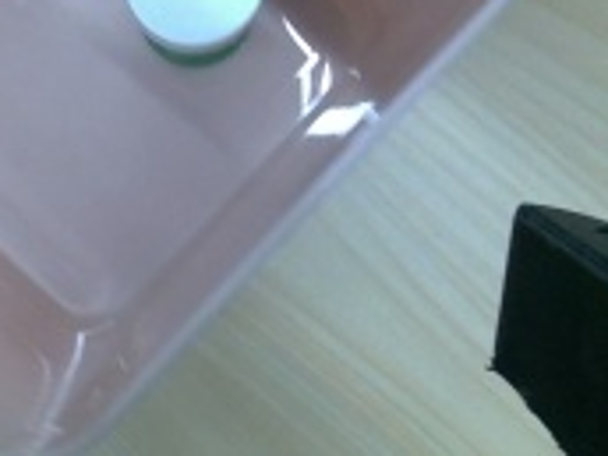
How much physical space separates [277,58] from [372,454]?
14.4 centimetres

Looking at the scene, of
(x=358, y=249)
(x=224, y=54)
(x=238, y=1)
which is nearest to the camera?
(x=238, y=1)

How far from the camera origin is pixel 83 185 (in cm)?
26.3

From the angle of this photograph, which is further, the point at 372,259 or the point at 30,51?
the point at 372,259

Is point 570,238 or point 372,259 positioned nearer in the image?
point 570,238

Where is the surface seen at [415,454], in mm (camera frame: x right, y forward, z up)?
(37, 286, -80)

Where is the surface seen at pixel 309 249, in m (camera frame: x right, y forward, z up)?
(0.001, 0.276, -0.007)

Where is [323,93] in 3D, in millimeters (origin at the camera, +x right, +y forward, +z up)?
(6, 272, 47)

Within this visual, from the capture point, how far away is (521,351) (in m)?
0.102

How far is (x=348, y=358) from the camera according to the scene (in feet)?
0.921

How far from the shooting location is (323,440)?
28.1cm

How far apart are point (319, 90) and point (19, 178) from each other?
0.361 ft

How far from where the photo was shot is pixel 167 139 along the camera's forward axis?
0.266m

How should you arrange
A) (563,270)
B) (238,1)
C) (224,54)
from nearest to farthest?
(563,270)
(238,1)
(224,54)

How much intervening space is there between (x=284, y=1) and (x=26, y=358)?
15.6 cm

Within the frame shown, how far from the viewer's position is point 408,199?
0.924 feet

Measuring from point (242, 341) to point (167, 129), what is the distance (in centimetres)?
7.9

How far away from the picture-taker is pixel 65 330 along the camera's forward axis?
0.870 ft

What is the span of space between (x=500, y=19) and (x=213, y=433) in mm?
177

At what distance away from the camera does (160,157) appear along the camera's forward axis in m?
0.266

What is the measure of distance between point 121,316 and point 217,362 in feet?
0.123

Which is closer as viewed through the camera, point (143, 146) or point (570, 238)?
point (570, 238)

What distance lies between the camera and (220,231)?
10.52 inches
